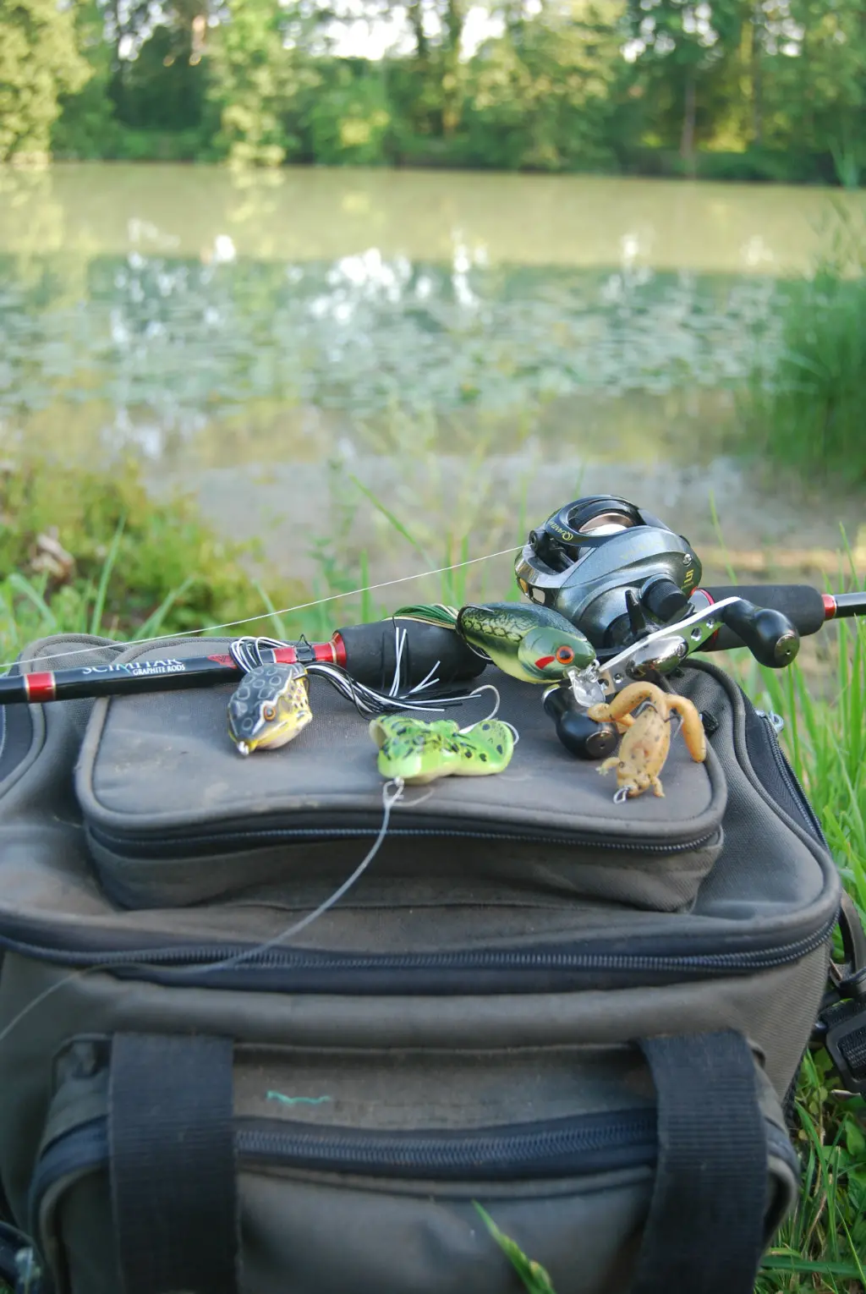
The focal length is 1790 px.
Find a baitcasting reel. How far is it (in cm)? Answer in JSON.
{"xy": [637, 608], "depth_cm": 65.2}
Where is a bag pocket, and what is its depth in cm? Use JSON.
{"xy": [334, 796], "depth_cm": 57.0}
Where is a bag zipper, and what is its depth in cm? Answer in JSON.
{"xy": [408, 1148], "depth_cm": 54.4}
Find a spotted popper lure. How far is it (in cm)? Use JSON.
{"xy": [514, 638], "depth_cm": 63.5}
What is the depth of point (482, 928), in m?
0.587
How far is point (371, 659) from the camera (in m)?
0.675
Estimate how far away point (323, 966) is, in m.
0.566
